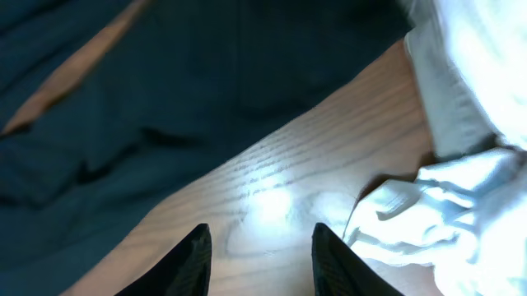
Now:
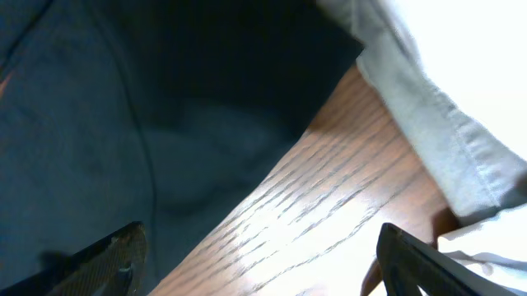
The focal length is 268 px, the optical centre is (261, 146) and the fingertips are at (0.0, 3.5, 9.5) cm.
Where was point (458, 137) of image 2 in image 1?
[454, 102]
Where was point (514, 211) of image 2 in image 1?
[474, 157]
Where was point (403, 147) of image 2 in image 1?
[416, 103]
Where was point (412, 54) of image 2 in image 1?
[444, 38]
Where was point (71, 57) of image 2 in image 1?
out of view
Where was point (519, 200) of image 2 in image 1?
[479, 150]
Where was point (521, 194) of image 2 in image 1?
[482, 147]
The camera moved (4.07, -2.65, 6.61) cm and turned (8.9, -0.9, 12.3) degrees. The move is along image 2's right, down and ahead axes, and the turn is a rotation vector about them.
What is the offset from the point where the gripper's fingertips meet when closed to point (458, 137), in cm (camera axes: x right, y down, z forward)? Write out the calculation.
Match in image 1: (454, 102)
Lens distortion: small
Corrected for the turn = (454, 102) rotated by (-8.9, 0.9, -12.3) degrees = (446, 104)
Parallax in y = 104 - 137 = -33 px
Pixels from centre = 104 - 146 = -42 px
Depth = (focal length * move down - pixels from centre * move ahead) / parallax = (268 * (-2.65) - (-42) * 6.61) / (-33) = (-710.2 - (-277.62)) / (-33) = -432.58 / (-33) = 13.1 cm
Right of the camera ~ 9.8 cm
Down from the camera ~ -0.5 cm
Offset = (right, down, depth) - fingertips = (9.8, -0.5, 13.1) - (0.0, 3.5, 9.5) = (9.8, -4.0, 3.6) cm
Would closing now pinch that exact spot? no
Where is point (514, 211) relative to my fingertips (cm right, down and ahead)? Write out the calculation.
Match in image 1: (474, 157)
Lens distortion: small
Corrected for the turn = (474, 157) rotated by (-8.9, 0.9, -12.3) degrees = (484, 152)
Parallax in y = 152 - 211 = -59 px
Pixels from centre = 152 - 146 = 6 px
Depth = (focal length * move down - pixels from centre * move ahead) / parallax = (268 * (-2.65) - 6 * 6.61) / (-59) = (-710.2 - 39.66) / (-59) = -749.86 / (-59) = 12.7 cm
Right of the camera = (x - centre x) * depth / focal length = (514 - 261) * 12.7 / 268 = 12.0 cm
Down from the camera = (y - centre y) * depth / focal length = (211 - 146) * 12.7 / 268 = 3.1 cm
Offset = (right, down, depth) - fingertips = (12.0, 3.1, 12.7) - (0.0, 3.5, 9.5) = (12.0, -0.4, 3.2) cm
Would closing now pinch that exact spot? no
